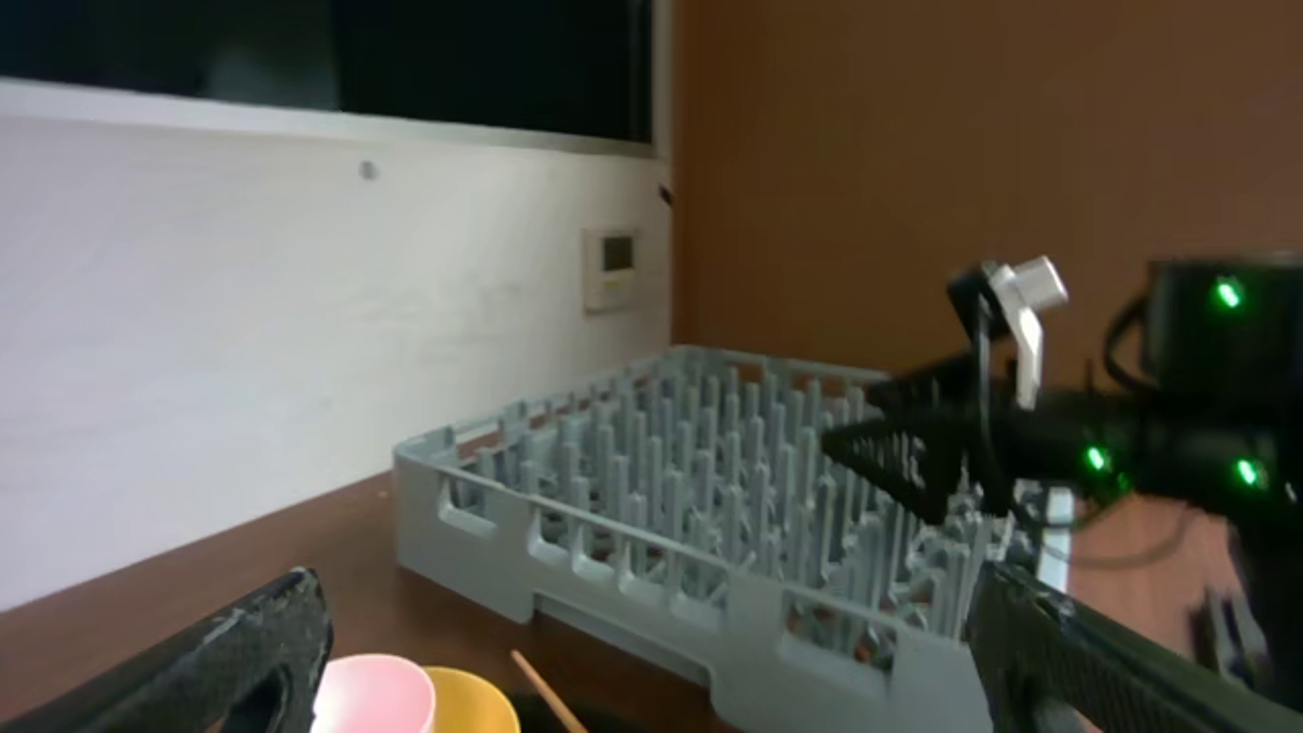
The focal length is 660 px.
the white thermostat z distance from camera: 1.06 m
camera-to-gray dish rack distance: 0.62 m
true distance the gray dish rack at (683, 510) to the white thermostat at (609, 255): 0.55 m
